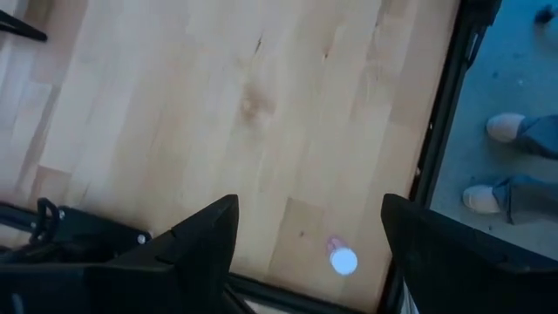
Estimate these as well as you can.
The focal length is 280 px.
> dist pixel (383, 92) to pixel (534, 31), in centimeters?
133.8 centimeters
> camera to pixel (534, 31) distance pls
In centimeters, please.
119.1 centimeters
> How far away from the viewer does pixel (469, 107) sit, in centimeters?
119.3 centimeters
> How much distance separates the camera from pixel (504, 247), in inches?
2.5 inches
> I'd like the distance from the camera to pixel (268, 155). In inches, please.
14.4 inches
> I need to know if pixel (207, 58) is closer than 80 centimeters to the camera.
Yes
